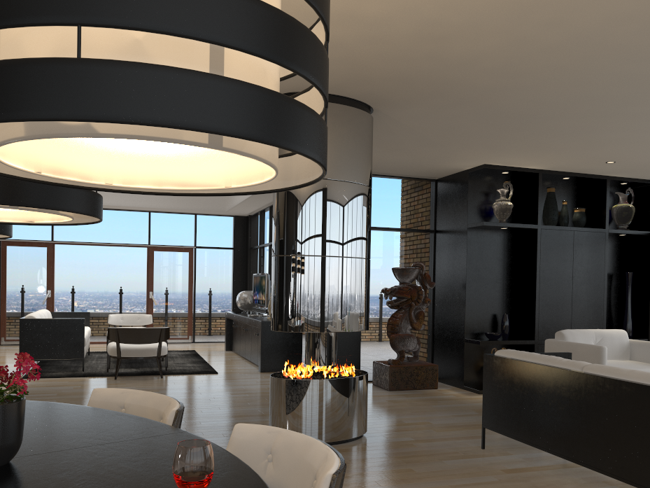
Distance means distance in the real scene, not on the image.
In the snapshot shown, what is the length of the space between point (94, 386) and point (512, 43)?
5993 millimetres

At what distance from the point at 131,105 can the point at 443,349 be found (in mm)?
7788

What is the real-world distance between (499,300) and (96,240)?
8340 millimetres

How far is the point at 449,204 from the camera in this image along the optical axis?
8.14 metres

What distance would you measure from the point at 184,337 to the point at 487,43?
10.3 meters

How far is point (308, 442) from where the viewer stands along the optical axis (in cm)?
176

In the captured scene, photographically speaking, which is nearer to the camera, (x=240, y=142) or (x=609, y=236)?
(x=240, y=142)

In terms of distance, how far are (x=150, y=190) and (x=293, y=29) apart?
0.51 m

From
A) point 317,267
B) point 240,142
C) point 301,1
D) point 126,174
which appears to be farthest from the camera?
point 317,267

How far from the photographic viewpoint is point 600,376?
3615 mm

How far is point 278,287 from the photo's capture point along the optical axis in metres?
4.80

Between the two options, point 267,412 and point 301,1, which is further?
point 267,412

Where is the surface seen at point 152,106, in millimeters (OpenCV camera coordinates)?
(-180, -144, 663)

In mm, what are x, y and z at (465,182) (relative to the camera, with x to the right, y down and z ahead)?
(1754, -761, 7792)

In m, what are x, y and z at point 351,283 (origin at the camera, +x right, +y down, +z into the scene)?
(0.21, 0.32, 4.90)

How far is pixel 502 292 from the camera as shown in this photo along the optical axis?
25.6 ft

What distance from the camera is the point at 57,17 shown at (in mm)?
656

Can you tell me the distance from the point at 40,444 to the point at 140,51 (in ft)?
4.79

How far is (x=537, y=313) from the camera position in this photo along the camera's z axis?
24.8ft

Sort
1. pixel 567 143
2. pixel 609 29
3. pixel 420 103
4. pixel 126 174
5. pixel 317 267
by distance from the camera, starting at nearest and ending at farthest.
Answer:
pixel 126 174 → pixel 609 29 → pixel 317 267 → pixel 420 103 → pixel 567 143

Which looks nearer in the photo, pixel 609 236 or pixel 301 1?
pixel 301 1

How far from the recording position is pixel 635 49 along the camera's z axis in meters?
3.89

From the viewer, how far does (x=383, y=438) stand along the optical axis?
5.00m
